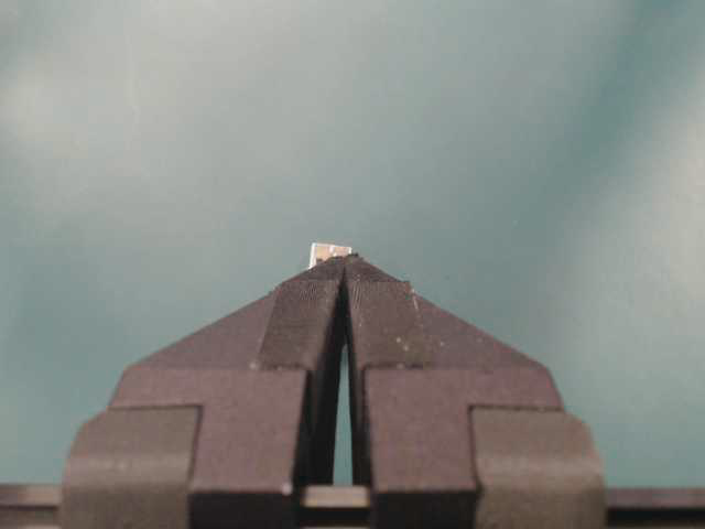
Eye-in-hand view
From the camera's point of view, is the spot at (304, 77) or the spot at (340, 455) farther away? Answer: the spot at (304, 77)
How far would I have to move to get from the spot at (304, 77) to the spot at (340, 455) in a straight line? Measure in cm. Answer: 10.6 cm
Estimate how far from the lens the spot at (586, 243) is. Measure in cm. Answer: 20.1 cm
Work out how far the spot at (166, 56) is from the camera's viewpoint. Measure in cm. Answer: 20.5 cm
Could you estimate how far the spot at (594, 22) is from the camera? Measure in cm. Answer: 22.1 cm
